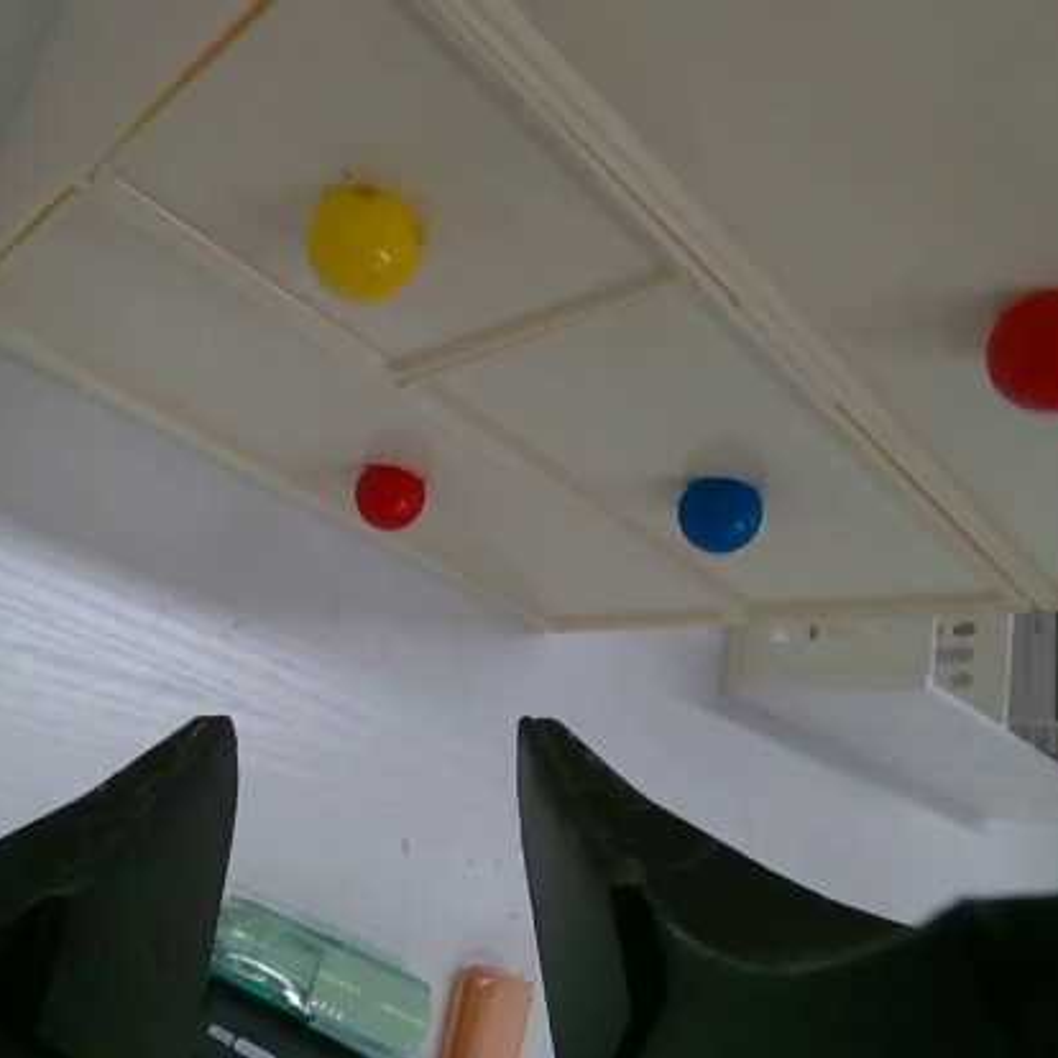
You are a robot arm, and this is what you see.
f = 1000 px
To make the red knob located at <1056, 346>'s bounding box enclose the blue knob located at <721, 509> as well, do you extend it on the right or left side?
Answer: Left
In which direction, leftward or rightward from the camera, would a sideways sweep of the yellow knob located at <364, 244> bring it into contact with the blue knob located at <721, 509>?
Answer: Rightward
To protect a centred gripper from the red knob located at <1056, 346>, on which side should a bumper pad go, right or left?
Answer: Right
